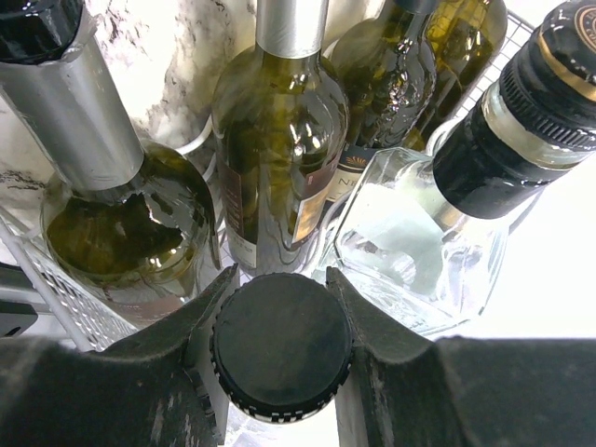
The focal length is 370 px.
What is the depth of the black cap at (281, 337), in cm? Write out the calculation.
True size ~ 3.6 cm
Edges: (281, 274), (281, 422)
Size in the image = 422 - 274 = 148 px
Depth = focal length * true size / size in the image = 370 * 3.6 / 148 = 9.0 cm
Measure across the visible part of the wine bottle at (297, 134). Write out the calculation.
True size ~ 6.8 cm
Edges: (218, 141), (346, 130)
Size in the image = sqrt((346 - 218)**2 + (141 - 130)**2) = 128 px
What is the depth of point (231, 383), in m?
0.09
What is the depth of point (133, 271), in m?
0.15
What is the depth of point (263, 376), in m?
0.09
